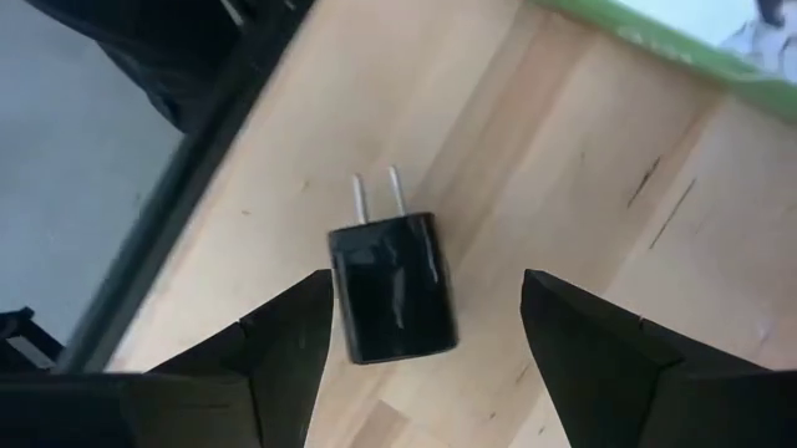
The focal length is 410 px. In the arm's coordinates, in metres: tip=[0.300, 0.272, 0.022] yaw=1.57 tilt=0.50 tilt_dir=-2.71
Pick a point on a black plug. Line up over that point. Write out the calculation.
Black plug: pixel (392, 286)
Going straight down, the gripper lands at: (436, 291)
Error right in the picture: about -0.012 m
Error up in the picture: about 0.001 m
Picture right, in the arm's axes = (cos(yaw), sin(yaw)) = (cos(1.57), sin(1.57)) = (0.001, 1.000)
Picture up, in the arm's axes = (-sin(yaw), cos(yaw)) = (-1.000, 0.001)
Move = error right * picture right + error up * picture up = -0.012 * (0.001, 1.000) + 0.001 * (-1.000, 0.001) = (-0.001, -0.012) m
New position = tip + move = (0.300, 0.272) + (-0.001, -0.012) = (0.299, 0.260) m
Length of the move = sqrt((-0.001)^2 + (-0.012)^2) = 0.012 m
Lined up before moving (within 0.02 m)? 0.012 < 0.02, so yes
